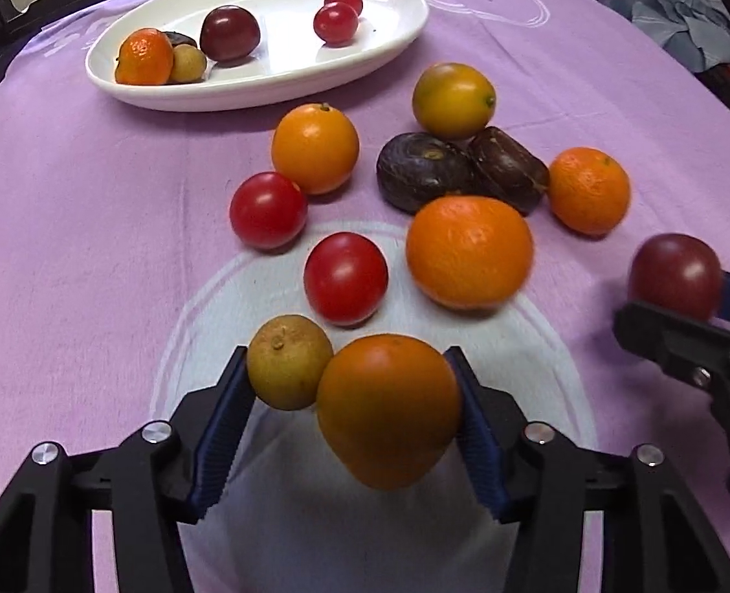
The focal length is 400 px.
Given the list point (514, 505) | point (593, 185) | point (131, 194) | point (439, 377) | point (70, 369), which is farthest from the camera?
point (131, 194)

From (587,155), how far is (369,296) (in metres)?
0.12

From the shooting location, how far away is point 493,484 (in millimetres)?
73

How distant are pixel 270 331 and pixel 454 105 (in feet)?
0.40

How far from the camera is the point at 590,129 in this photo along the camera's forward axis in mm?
211

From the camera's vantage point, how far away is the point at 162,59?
178 millimetres

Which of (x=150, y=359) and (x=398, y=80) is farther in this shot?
(x=398, y=80)

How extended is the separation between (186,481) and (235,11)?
257 millimetres

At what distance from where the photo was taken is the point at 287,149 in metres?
0.15

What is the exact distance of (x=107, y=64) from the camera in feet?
0.67

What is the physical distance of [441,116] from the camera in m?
0.16

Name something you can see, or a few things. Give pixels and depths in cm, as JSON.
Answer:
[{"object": "white oval plate", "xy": [392, 45], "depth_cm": 18.5}, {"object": "orange fruit", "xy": [389, 408], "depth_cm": 9.1}, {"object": "small tan fruit", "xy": [290, 362], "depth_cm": 10.3}]

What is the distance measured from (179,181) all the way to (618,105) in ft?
0.98

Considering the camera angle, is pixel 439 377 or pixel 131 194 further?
pixel 131 194

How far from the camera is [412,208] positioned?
0.533ft

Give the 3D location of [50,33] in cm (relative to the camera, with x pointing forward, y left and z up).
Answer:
(29.5, 39.3, 31.7)

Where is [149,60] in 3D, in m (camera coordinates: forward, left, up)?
(0.174, 0.123, 0.133)

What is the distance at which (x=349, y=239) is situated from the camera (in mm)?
132
